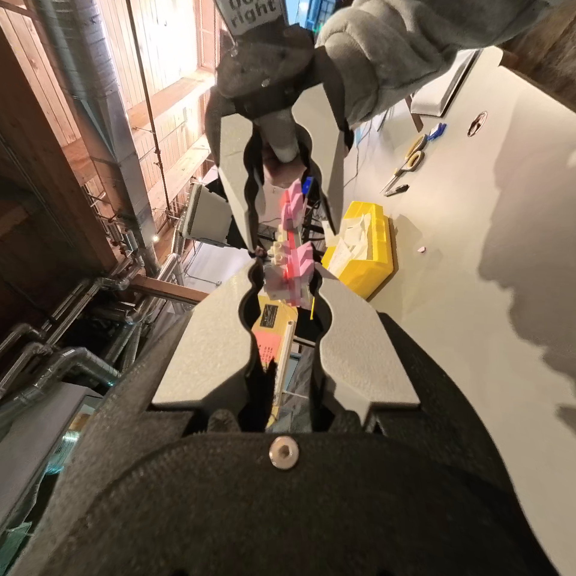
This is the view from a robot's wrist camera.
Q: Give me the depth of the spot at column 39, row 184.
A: Looks like 2.07 m.
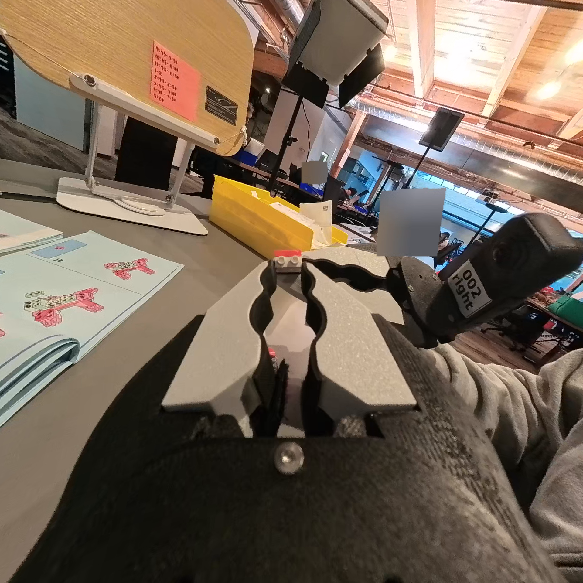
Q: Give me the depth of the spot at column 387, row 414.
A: Looks like 0.06 m.
